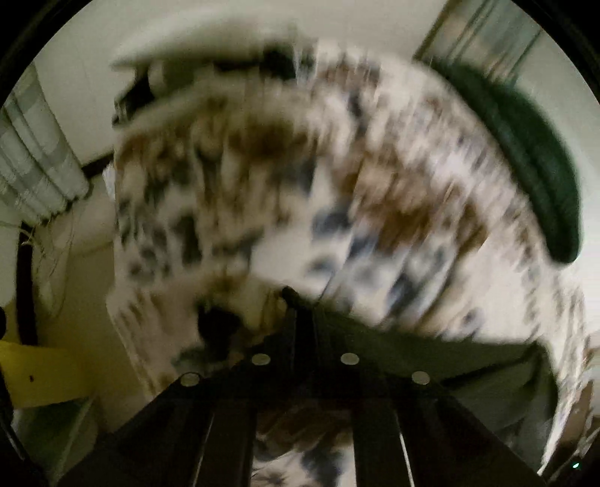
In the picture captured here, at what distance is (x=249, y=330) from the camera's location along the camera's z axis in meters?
0.179

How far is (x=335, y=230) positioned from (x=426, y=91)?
51.7cm

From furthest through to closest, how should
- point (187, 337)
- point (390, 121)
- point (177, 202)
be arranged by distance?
point (390, 121), point (177, 202), point (187, 337)

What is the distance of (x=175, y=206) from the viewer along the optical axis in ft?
0.652

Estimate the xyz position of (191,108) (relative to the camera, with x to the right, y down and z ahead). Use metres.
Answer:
(-0.134, -0.177, 0.216)

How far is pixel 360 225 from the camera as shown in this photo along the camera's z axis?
20.6cm

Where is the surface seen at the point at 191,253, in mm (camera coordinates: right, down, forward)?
(-98, 0, 188)

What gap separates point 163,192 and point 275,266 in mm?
143

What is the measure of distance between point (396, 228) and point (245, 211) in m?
0.146

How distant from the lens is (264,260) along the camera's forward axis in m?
0.183

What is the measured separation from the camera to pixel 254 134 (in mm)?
222

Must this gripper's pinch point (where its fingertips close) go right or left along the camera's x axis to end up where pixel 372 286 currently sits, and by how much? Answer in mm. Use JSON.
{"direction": "right", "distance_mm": 61}

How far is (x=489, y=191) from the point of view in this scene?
312 mm

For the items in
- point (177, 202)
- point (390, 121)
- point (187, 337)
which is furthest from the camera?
point (390, 121)

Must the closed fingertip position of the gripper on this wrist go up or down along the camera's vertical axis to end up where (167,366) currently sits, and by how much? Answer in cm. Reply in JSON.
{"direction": "down", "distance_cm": 6.5}

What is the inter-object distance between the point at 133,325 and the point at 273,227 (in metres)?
0.161

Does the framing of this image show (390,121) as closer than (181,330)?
No

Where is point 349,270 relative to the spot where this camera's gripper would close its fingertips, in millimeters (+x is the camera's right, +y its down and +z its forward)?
(40, -20, 58)

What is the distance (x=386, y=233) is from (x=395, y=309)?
7.3 centimetres

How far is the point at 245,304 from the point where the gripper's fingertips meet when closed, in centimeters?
6.8

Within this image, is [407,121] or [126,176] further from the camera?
[407,121]

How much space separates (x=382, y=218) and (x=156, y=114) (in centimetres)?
30.3

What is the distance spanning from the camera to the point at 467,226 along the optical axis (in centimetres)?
25.2

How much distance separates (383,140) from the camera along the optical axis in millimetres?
264

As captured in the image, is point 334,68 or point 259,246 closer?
point 259,246

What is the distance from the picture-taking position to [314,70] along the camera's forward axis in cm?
30.2

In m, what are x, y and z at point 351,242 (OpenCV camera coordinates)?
(0.044, -0.010, 0.198)
